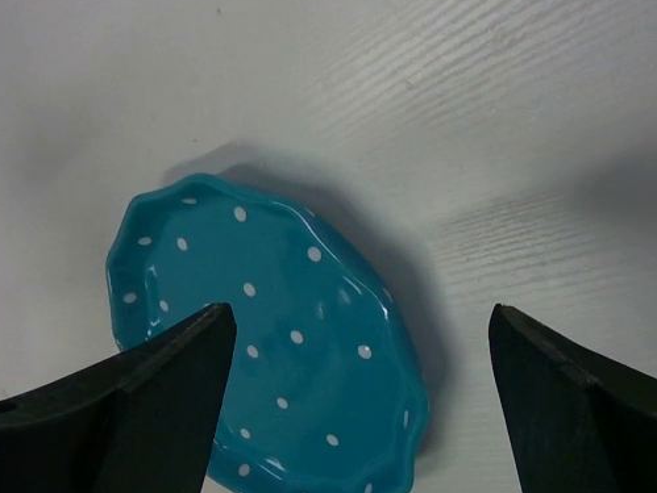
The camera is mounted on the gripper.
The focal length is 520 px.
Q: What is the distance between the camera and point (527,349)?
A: 0.110 m
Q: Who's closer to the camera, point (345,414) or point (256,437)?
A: point (345,414)
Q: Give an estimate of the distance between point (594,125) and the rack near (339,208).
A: not visible
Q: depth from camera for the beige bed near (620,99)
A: can't see any beige bed
